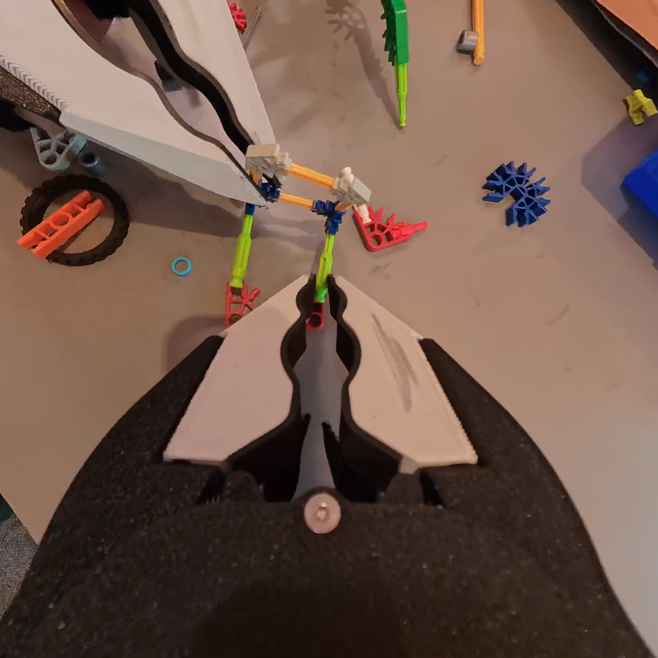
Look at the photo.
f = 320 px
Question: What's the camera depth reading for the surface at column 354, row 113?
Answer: 18 cm.

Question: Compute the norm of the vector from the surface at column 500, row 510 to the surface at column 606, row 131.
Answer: 26 cm.

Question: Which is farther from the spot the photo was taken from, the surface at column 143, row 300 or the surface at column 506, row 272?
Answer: The surface at column 506, row 272.

